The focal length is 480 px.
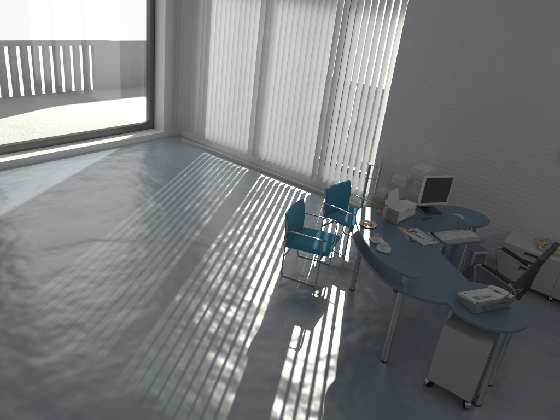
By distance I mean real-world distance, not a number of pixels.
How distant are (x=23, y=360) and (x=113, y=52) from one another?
5.74 m

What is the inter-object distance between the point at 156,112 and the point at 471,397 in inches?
283

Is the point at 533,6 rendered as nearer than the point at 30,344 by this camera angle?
No

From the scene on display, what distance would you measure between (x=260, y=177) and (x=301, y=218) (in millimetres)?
2557

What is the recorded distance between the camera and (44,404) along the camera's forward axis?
130 inches

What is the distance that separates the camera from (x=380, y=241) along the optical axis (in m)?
4.10

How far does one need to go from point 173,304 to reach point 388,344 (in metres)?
1.94

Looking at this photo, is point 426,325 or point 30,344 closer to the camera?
point 30,344

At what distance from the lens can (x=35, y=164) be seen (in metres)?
7.11

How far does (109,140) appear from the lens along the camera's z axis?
320 inches

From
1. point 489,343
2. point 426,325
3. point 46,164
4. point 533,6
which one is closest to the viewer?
point 489,343

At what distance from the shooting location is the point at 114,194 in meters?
6.48

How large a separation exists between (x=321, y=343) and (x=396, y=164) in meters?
2.96

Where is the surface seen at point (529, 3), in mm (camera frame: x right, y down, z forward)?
(2601, -2162, 5064)

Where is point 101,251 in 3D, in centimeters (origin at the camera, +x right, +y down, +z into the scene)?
(-190, 44, 515)

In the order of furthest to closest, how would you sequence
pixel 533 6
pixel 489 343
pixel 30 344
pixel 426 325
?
1. pixel 533 6
2. pixel 426 325
3. pixel 30 344
4. pixel 489 343

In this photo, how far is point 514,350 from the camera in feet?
14.6

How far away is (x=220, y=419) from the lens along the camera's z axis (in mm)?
3358

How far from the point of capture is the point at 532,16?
200 inches

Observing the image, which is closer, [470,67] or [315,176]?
[470,67]

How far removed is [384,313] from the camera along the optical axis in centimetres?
472

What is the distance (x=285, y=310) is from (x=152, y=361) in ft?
4.38

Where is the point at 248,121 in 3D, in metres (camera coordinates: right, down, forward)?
(-0.53, -1.46, 7.96)
